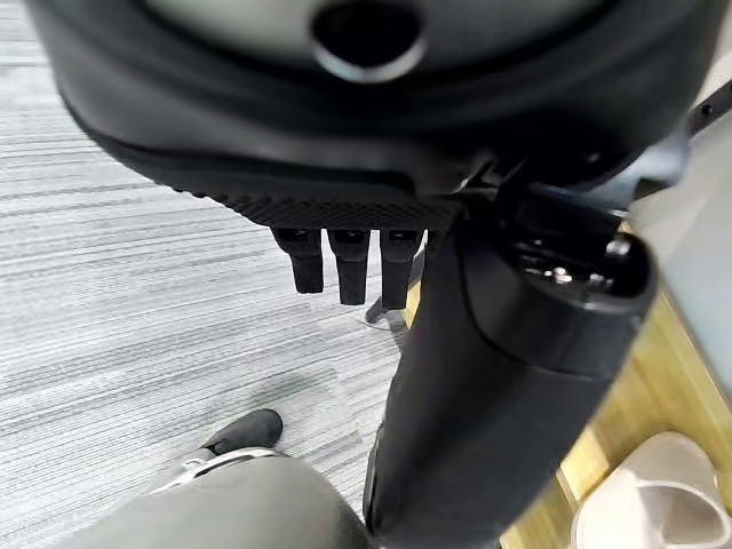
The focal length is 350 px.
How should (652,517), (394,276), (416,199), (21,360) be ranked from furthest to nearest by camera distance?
1. (21,360)
2. (652,517)
3. (394,276)
4. (416,199)

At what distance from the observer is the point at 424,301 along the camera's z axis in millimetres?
66

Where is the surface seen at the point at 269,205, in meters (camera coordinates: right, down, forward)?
(-0.026, -0.019, 0.079)

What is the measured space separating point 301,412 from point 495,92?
596mm

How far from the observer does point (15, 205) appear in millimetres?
513

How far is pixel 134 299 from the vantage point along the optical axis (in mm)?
532

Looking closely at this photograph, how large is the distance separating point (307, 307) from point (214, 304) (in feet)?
0.495

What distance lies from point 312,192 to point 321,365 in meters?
0.571

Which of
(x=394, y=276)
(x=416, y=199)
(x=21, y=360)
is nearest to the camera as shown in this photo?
(x=416, y=199)

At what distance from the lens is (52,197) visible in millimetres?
533

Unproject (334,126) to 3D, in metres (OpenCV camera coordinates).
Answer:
(-0.007, -0.023, 0.050)

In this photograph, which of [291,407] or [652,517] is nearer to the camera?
[652,517]

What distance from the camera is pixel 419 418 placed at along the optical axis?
0.069 metres

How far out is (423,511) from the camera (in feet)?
0.261

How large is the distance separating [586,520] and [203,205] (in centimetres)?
69.9

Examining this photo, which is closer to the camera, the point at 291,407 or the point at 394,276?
the point at 394,276

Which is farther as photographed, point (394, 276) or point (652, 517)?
point (652, 517)

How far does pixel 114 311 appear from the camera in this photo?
20.49 inches

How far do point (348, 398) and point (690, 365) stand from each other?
49.1cm

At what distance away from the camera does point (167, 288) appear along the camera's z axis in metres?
0.551

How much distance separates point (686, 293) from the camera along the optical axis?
0.464m

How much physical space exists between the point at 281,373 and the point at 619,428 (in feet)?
1.576

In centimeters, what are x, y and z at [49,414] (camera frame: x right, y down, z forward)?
(-45.6, 17.3, 46.9)
